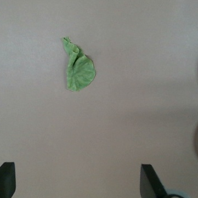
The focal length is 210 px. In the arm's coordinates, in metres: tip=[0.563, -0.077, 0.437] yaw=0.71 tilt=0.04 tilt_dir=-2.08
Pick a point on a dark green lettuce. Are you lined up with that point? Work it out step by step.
Dark green lettuce: pixel (77, 68)
Where the gripper would land: (93, 101)
Error right in the image ≈ -0.042 m
Error up in the image ≈ 0.091 m
Image right, in the arm's axes = (cos(yaw), sin(yaw)) = (cos(0.71), sin(0.71)) = (0.758, 0.652)
Image up, in the arm's axes = (-sin(yaw), cos(yaw)) = (-0.652, 0.758)
Move = error right × image right + error up × image up = -0.042 × (0.758, 0.652) + 0.091 × (-0.652, 0.758) = (-0.091, 0.042) m
New position = tip + move = (0.563, -0.077) + (-0.091, 0.042) = (0.472, -0.035) m
Distance to move = √((-0.091)² + 0.042²) = 0.100 m
Lined up (within 0.02 m)? 0.100 ≥ 0.02, so no
